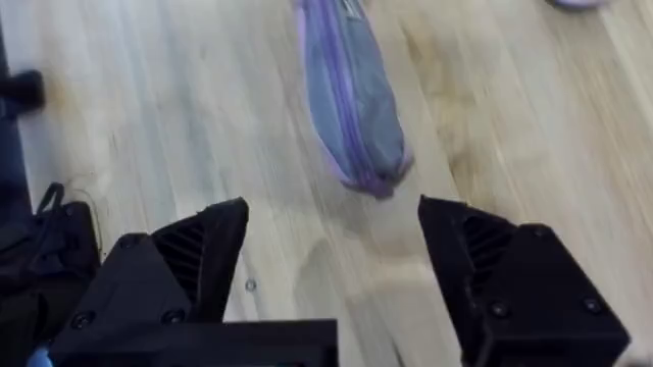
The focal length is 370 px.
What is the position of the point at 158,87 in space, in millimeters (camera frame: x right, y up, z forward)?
(-193, 102, 418)

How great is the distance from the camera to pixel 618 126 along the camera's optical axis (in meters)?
0.35

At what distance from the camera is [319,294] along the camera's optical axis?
36.8 cm

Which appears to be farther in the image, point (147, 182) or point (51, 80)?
point (51, 80)

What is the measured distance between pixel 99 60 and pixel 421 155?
38.1cm

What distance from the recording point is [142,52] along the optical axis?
1.397 ft

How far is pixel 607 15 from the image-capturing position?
1.184 ft

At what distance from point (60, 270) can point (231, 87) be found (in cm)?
26.3

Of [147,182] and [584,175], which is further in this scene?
[147,182]

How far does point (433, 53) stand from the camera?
1.246 feet

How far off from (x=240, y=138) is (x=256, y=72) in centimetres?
7.3

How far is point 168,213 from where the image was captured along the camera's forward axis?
399mm

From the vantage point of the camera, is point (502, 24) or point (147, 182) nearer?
point (502, 24)

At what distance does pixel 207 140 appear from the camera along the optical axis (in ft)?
1.32

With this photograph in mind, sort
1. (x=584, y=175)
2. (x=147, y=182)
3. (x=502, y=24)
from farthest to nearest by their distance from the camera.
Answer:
(x=147, y=182) → (x=502, y=24) → (x=584, y=175)

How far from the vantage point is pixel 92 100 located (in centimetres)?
42.8

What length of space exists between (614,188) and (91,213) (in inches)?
20.89

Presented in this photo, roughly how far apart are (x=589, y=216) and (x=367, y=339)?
235 mm

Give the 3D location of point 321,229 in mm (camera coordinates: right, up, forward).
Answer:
(-9, -52, 375)

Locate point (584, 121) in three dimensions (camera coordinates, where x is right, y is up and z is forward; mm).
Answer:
(239, 53, 352)

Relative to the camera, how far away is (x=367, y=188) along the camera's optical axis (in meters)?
0.37

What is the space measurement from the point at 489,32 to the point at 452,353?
1.031 feet

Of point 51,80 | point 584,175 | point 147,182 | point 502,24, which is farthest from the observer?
point 51,80
